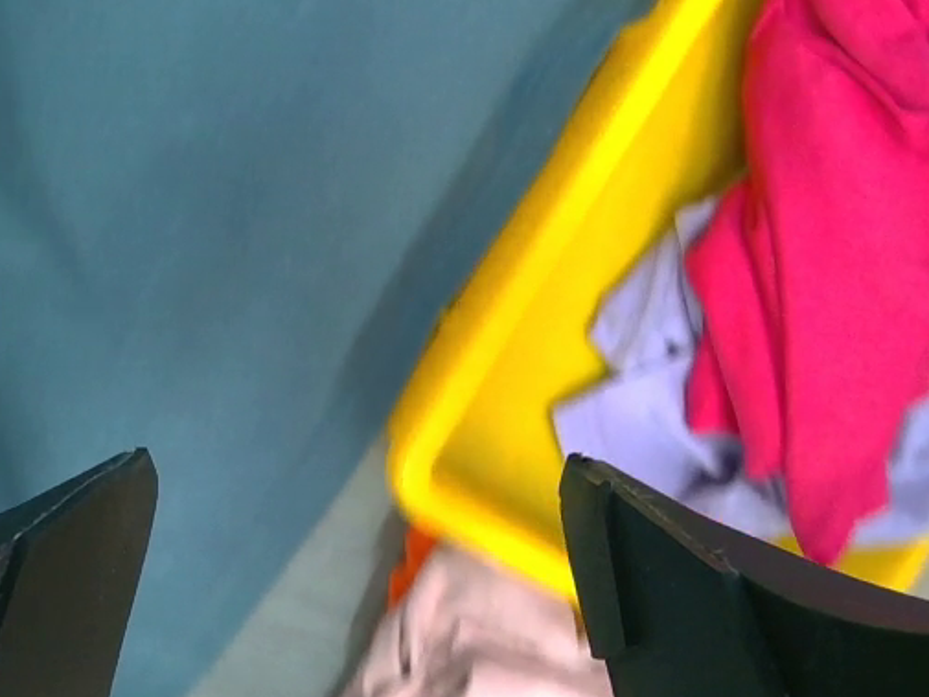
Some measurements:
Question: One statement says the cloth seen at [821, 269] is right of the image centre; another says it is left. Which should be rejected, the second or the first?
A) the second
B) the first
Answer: A

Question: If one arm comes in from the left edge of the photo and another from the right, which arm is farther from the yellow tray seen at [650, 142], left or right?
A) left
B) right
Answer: A

